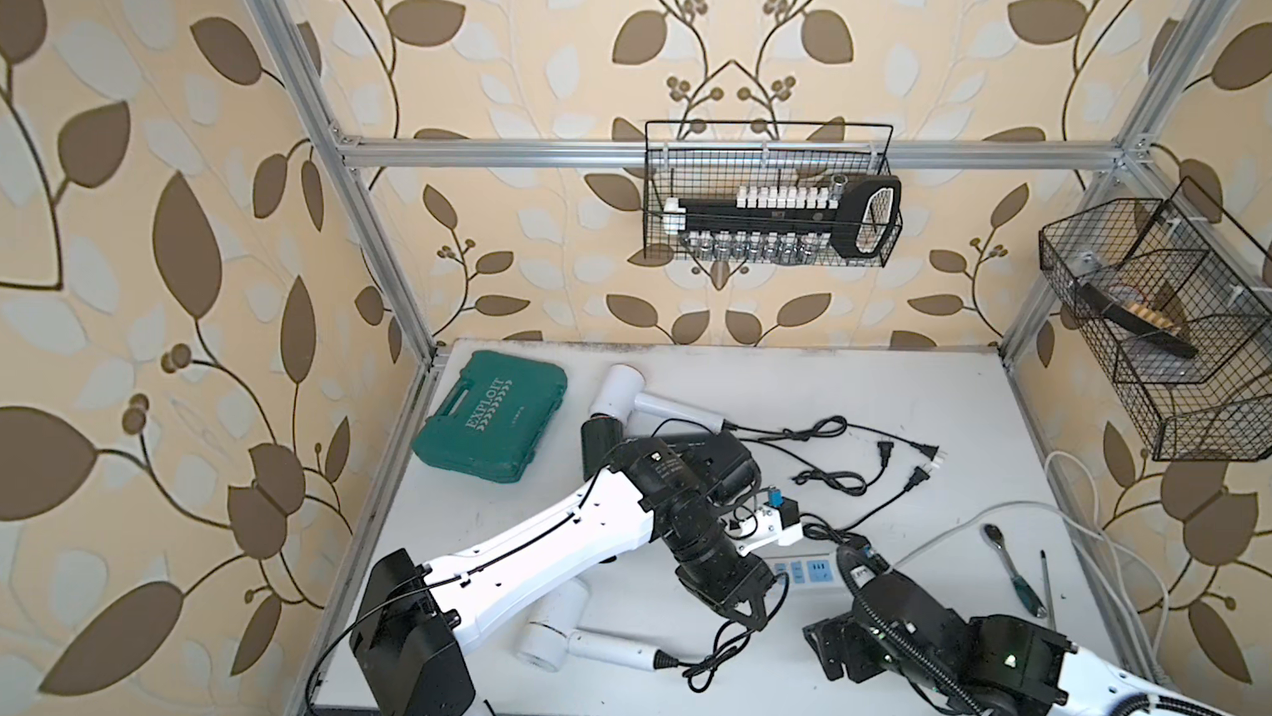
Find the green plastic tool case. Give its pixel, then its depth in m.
(491, 423), 1.054 m
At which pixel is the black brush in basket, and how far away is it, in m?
(1153, 327), 0.753 m
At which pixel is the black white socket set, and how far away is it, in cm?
(854, 215), 84.8 cm
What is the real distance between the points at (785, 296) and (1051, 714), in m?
0.827
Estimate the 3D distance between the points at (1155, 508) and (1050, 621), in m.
0.228
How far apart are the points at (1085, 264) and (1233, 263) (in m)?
0.163
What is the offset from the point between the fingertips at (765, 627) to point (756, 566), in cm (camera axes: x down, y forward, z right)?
-8.6, -6.9, -1.8
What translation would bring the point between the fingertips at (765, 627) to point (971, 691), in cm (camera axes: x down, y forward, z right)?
0.0, -15.9, 15.7
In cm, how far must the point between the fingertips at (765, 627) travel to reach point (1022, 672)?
26.1
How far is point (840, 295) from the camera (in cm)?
116.1
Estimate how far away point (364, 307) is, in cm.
106.0
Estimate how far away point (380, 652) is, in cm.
46.6
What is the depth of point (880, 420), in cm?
111.2
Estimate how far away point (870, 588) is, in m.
0.603
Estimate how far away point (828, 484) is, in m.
1.027
